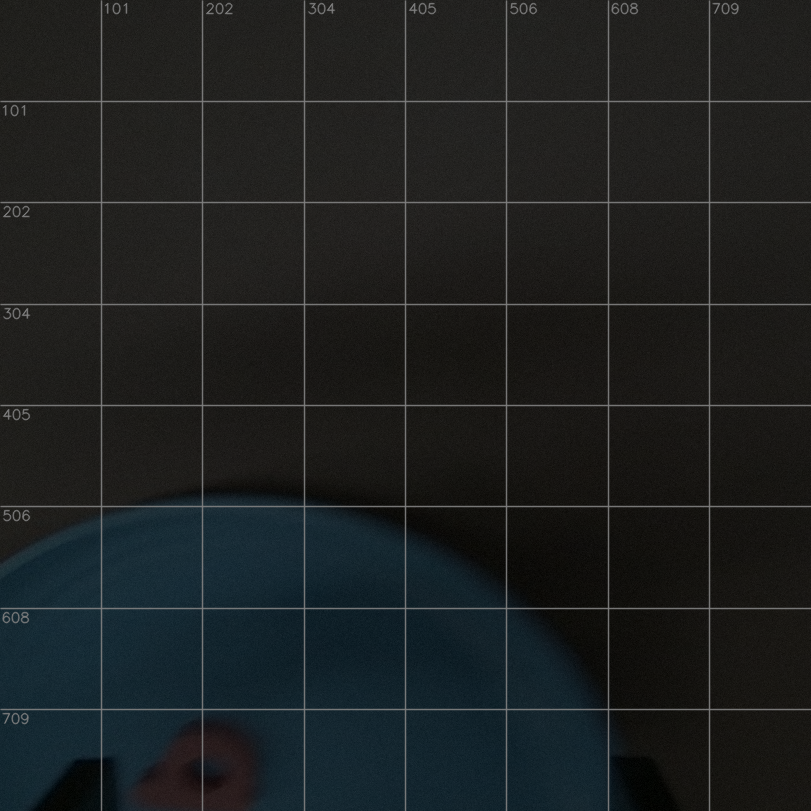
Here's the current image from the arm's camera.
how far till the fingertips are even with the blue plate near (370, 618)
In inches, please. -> That'd be 2.5 inches.
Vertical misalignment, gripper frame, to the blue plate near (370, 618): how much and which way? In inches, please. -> 0.5 inches up relative to the gripper axis.
